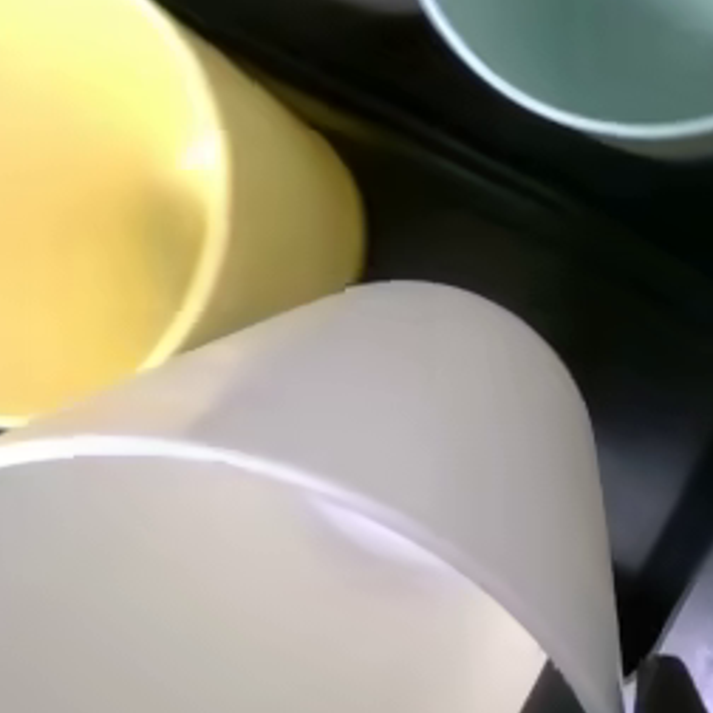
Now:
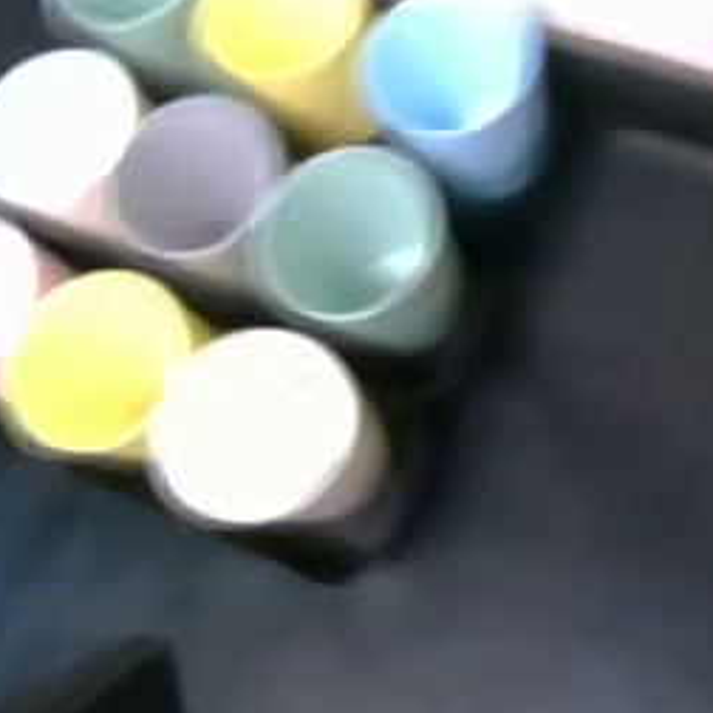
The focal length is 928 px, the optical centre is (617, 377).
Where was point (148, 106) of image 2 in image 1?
out of view
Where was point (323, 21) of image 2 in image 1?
out of view
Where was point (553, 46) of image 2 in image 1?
out of view
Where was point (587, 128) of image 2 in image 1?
out of view
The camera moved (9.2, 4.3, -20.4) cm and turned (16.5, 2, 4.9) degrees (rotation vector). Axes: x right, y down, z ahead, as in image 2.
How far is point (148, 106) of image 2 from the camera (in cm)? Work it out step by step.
Same point in image 1: out of view, so can't triangulate
Depth: about 39.0 cm
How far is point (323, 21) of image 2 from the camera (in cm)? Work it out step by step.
Same point in image 1: out of view, so can't triangulate
Depth: about 38.5 cm
